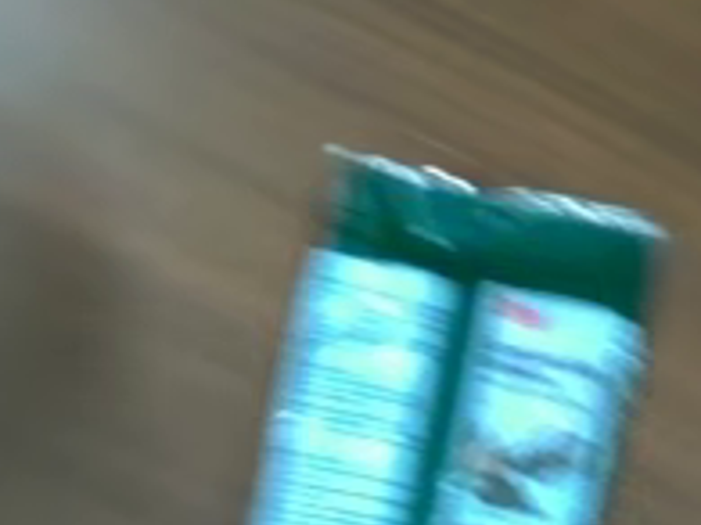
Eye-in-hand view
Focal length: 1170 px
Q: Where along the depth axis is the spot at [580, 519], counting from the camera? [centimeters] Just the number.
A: 48.3
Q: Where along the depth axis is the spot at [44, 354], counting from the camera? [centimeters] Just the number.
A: 47.9
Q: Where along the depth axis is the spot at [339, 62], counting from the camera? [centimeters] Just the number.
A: 50.2
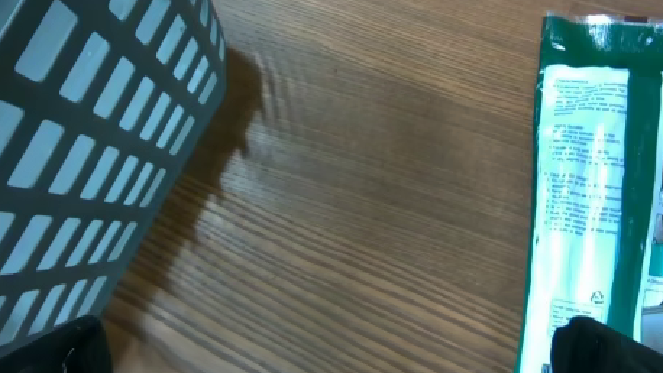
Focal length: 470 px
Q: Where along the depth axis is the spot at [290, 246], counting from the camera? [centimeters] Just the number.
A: 32.4
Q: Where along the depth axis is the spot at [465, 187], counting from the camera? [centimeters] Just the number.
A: 31.9
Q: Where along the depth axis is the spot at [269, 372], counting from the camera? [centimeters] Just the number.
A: 31.2
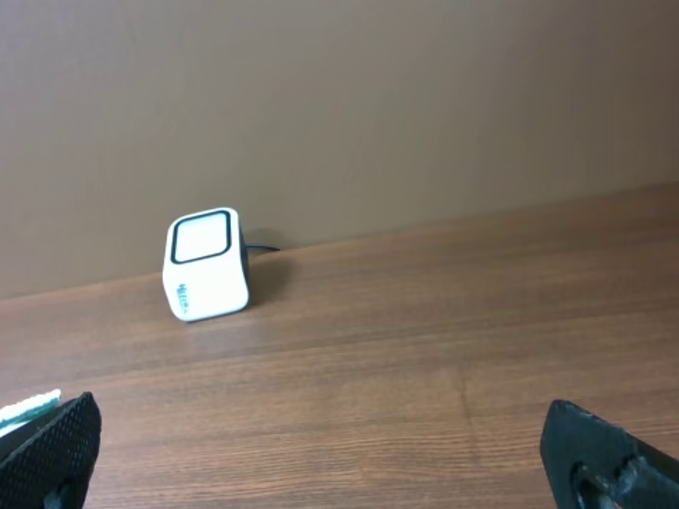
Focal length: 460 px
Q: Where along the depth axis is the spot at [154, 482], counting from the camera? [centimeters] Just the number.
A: 31.9
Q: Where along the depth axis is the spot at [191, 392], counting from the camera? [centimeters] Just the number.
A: 40.3
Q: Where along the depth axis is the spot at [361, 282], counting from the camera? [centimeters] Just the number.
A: 52.4
